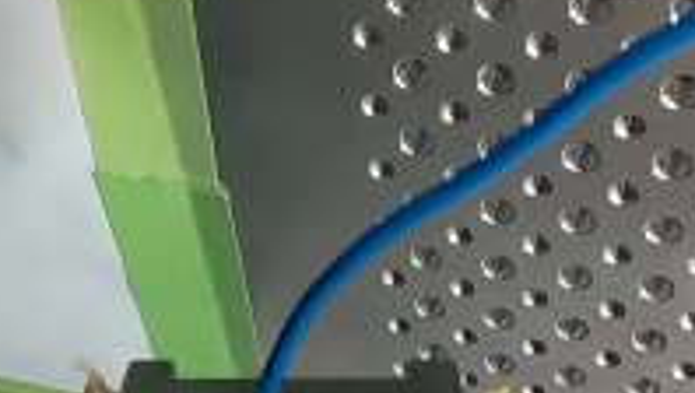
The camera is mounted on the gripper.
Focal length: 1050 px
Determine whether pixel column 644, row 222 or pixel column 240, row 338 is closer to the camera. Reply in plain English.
Looks like pixel column 644, row 222.
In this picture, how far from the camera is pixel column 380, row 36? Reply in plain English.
That's 25.5 cm.
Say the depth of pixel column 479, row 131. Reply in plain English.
I'd say 26.5 cm.
